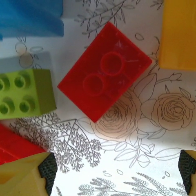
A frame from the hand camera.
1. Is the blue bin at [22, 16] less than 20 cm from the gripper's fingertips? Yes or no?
yes
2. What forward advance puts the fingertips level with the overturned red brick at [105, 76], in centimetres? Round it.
Around 2 cm forward.
